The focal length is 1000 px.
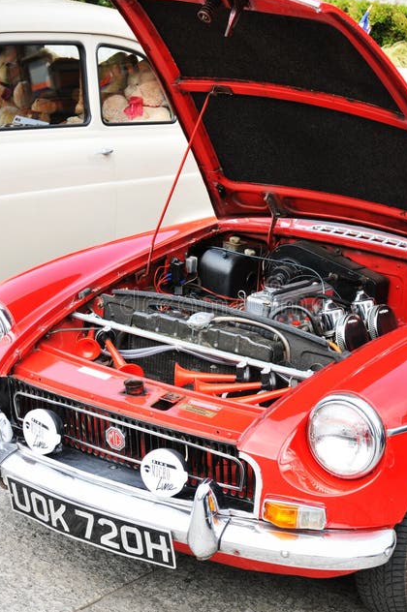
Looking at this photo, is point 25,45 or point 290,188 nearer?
point 290,188

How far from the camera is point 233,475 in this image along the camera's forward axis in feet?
10.2

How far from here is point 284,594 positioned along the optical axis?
3.44 meters

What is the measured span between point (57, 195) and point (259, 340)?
245 centimetres

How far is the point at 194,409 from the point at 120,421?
242 mm

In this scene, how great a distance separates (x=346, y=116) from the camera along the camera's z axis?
12.5ft

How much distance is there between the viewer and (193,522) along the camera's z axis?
9.51 feet

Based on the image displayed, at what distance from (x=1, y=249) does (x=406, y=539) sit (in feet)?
10.1

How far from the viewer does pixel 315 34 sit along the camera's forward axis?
3.43 metres

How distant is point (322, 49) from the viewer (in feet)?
11.5

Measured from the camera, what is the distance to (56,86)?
18.8 ft

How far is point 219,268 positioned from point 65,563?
146 centimetres

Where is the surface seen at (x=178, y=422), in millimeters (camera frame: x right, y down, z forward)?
(-76, 360, 3091)

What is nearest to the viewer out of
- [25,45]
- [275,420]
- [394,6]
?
[275,420]

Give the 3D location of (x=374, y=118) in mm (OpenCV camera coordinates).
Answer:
(629, -690, 3662)

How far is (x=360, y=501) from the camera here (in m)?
2.88

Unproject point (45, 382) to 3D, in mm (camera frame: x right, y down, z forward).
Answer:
(-534, 256, 3390)

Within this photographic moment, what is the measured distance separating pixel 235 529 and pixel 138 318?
1082mm

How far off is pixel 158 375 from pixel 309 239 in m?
1.18

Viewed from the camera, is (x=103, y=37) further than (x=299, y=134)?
Yes

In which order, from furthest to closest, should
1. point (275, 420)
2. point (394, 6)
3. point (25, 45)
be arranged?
point (394, 6) > point (25, 45) > point (275, 420)

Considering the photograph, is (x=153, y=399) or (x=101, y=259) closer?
(x=153, y=399)

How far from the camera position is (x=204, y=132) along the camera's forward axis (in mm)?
4407
